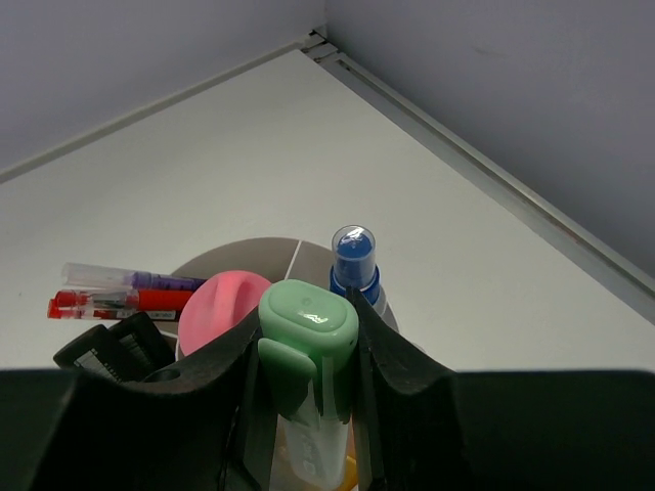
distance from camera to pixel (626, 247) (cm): 34.9
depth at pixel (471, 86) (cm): 40.4
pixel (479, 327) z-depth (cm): 29.9
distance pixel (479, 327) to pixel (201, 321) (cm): 22.3
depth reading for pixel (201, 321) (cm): 14.4
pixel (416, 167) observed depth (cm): 39.2
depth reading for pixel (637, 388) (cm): 3.4
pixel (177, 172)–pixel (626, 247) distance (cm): 42.3
